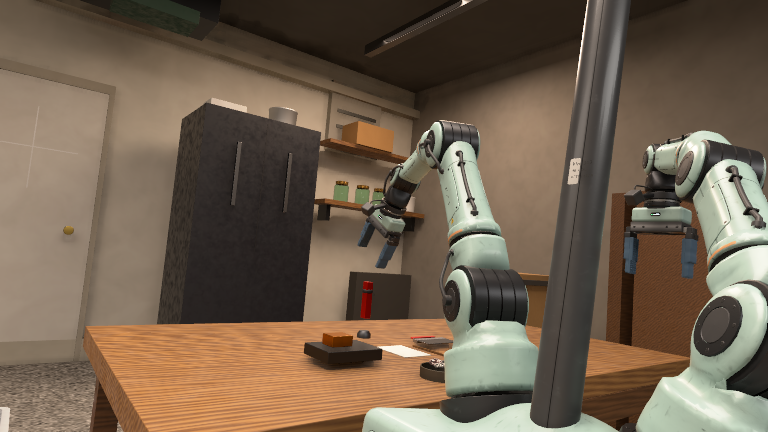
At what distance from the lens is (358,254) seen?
5589 millimetres

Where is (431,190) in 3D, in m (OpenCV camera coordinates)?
(0.578, -0.310, 5.704)

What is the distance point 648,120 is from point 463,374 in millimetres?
3861

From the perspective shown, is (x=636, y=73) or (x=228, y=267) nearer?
(x=228, y=267)

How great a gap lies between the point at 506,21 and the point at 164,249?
371.2cm

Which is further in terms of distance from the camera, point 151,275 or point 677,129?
point 151,275

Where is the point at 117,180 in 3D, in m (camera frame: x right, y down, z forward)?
(-2.313, -0.308, 4.069)

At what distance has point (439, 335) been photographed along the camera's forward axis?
173.9 cm

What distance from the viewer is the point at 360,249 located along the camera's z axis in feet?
18.400

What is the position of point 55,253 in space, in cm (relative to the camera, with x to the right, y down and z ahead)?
(-261.2, 29.8, 372.7)

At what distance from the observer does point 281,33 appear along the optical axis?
4.776 m

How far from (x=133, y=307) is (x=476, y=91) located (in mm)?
4106

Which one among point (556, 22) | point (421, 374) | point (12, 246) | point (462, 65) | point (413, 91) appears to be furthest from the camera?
point (413, 91)

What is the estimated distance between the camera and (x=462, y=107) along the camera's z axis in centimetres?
545.0

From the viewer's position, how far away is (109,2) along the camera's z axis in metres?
3.530

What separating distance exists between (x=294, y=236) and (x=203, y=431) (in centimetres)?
333.2

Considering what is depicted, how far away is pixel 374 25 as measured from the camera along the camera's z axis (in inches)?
175.11

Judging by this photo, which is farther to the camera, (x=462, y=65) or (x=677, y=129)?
(x=462, y=65)

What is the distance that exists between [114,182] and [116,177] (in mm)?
47

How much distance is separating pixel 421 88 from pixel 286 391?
18.012 ft

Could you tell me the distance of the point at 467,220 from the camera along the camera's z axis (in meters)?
0.737

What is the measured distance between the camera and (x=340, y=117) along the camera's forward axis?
537.4 centimetres

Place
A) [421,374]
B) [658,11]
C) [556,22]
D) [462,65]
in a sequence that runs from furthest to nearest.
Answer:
[462,65] → [556,22] → [658,11] → [421,374]
